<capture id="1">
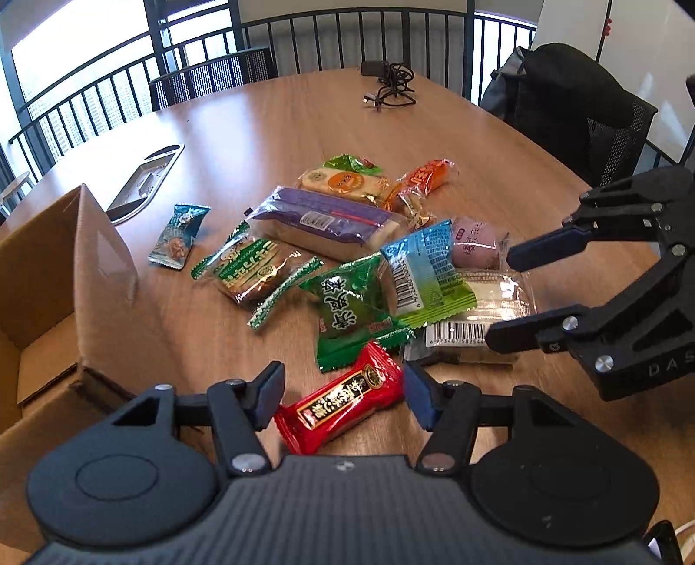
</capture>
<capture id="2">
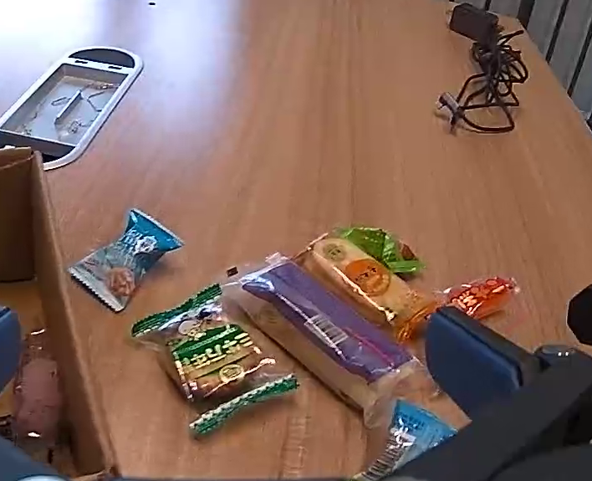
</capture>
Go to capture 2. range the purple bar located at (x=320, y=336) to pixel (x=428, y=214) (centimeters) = 20.7
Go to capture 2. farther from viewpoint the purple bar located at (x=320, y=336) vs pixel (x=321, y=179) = pixel (x=321, y=179)
